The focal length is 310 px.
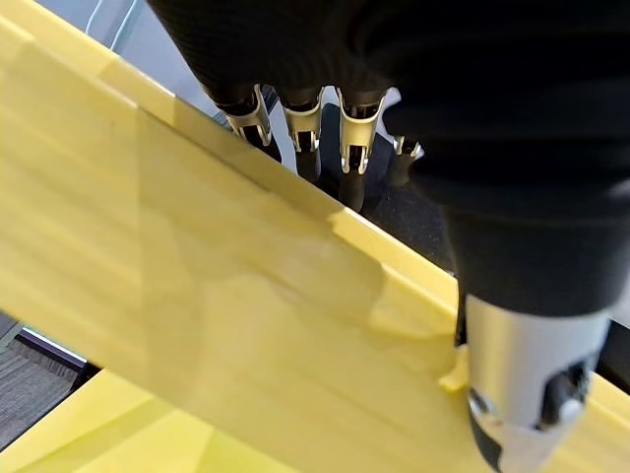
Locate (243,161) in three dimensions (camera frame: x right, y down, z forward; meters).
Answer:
(-0.024, -0.028, 0.093)

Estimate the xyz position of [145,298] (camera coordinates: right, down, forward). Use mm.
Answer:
(-55, 14, 97)

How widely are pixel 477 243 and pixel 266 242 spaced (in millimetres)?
55

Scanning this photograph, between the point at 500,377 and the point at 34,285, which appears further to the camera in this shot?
the point at 34,285

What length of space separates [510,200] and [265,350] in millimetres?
79

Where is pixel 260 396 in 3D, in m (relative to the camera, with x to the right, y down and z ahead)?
(-0.021, 0.048, 0.103)

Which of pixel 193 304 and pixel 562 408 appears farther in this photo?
pixel 193 304

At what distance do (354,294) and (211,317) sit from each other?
0.149ft

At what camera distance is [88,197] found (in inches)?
3.49

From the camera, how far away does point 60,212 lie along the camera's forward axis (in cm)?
9.0

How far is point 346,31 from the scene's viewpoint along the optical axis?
59 mm

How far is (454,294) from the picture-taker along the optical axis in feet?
0.318

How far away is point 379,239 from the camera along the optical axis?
0.099 metres

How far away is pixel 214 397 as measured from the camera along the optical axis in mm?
105

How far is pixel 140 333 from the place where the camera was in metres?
0.100

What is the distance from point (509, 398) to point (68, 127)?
0.131 meters

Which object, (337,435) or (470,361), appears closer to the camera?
(470,361)

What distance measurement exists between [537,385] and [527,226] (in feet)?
0.127

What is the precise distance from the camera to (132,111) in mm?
81

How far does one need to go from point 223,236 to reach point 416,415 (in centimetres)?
8.5

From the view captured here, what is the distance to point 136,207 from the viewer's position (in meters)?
0.089
